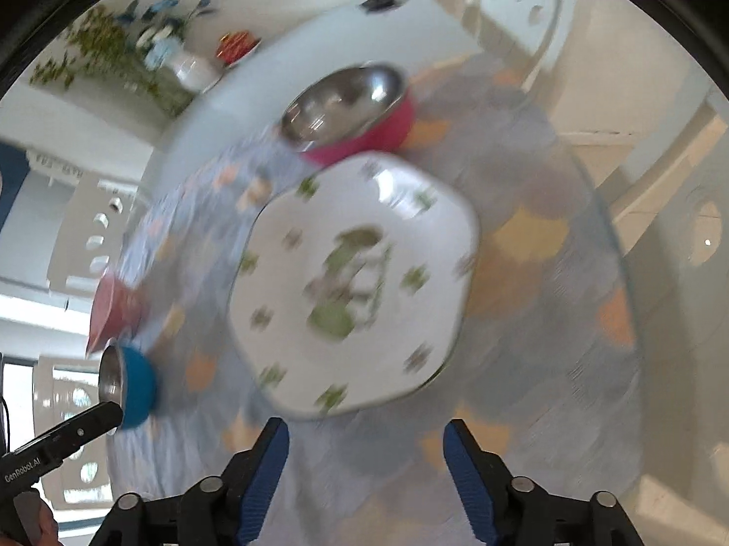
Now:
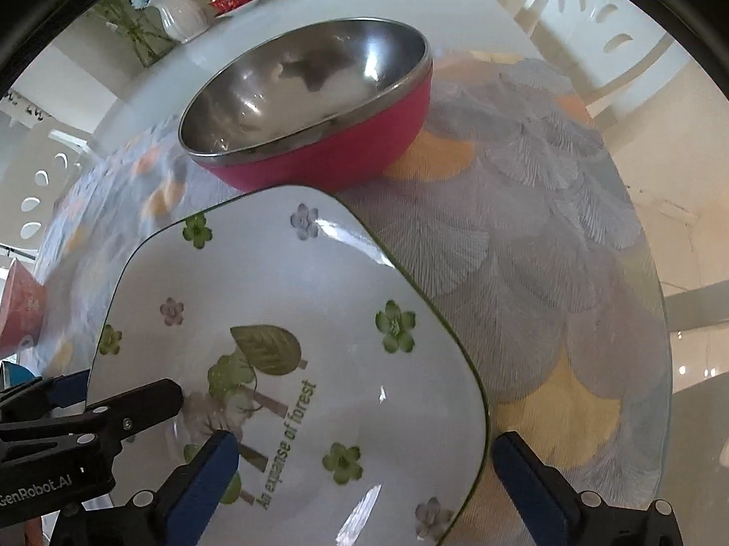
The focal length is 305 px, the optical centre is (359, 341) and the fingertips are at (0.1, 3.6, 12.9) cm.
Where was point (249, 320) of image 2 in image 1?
[345, 227]
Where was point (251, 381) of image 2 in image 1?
[353, 256]
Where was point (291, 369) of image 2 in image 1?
[377, 241]
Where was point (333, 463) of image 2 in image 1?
[412, 278]
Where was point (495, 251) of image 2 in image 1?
[468, 166]
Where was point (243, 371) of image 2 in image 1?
[347, 253]
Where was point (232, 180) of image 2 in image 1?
[320, 160]
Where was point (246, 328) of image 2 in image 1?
[344, 232]
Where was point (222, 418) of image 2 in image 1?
[337, 283]
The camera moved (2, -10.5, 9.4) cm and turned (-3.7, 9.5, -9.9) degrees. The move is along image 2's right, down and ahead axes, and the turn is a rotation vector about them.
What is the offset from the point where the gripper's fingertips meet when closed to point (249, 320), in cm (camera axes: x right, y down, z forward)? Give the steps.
In image 1: (345, 227)
Lens distortion: too large to triangulate
Depth ≈ 13.1 cm
Right of the camera ≈ -5.0 cm
Down from the camera ≈ -0.9 cm
From the fingertips = (right, down, depth) - fingertips = (-5.0, -0.9, 13.1) - (0.1, 3.6, 12.9) = (-5.1, -4.5, 0.2) cm
If I closed now, would that point be between the fingertips? no
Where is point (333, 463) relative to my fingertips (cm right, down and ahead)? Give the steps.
In image 1: (412, 278)
Lens distortion: small
With the camera's turn undone = (412, 278) rotated by (3.7, -9.5, 9.9) degrees = (373, 264)
Parallax in y = 264 - 463 = -199 px
Pixels from centre = 264 - 341 = -77 px
Depth = (focal length × move down - pixels from centre × move ahead) / parallax = (305 × (-10.5) - (-77) × 9.4) / (-199) = (-3202.5 - (-723.8)) / (-199) = -2478.7 / (-199) = 12.5 cm
Right of the camera ≈ -1.2 cm
Down from the camera ≈ 5.3 cm
From the fingertips = (right, down, depth) - fingertips = (-1.2, 5.3, 12.5) - (0.1, 3.6, 12.9) = (-1.3, 1.7, -0.4) cm
If I closed now, would that point be between the fingertips? maybe
